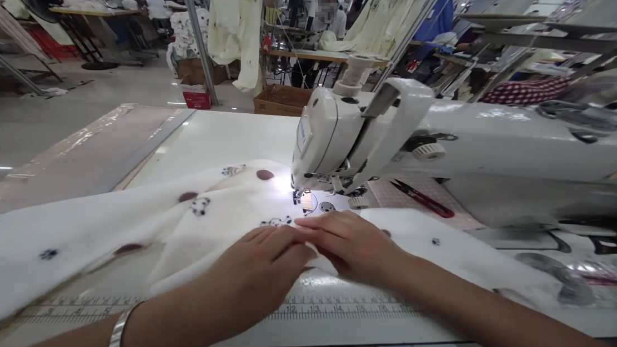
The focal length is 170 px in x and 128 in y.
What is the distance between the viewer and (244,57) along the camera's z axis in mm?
697

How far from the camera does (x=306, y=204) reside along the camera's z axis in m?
0.293

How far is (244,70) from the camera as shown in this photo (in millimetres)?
732

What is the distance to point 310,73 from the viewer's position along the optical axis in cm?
144.3

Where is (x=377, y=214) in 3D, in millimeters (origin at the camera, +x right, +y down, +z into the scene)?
(107, 87, 310)

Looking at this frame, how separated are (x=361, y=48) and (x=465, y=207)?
2033 mm

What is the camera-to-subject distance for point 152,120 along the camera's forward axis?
357mm

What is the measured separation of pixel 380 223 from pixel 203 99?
198.8 centimetres

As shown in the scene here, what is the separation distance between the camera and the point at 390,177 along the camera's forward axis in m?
0.366

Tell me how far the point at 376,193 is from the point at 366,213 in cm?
5.5

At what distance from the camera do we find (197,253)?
190mm

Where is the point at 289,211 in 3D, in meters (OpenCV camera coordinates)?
(-0.031, 0.078, 0.273)

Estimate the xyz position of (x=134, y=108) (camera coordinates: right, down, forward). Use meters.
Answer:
(-0.455, -0.226, 0.376)

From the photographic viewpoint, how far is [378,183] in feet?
1.144

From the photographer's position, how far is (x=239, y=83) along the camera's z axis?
764mm
